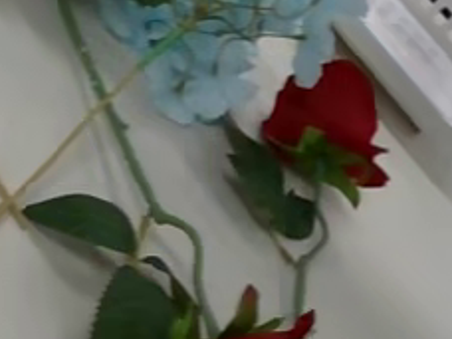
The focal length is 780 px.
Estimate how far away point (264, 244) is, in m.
0.468
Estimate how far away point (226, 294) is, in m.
0.422
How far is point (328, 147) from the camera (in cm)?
49.9
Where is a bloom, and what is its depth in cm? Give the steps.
Pixel: (339, 119)
Edges: (265, 140), (376, 119)
Span in pixels = √((376 − 265)² + (140 − 119)²) = 113 px
Physical span ≈ 7.3 cm
Distance from the camera = focal length × physical span ÷ span in pixels = 780 × 7.3 ÷ 113 = 50.4 cm
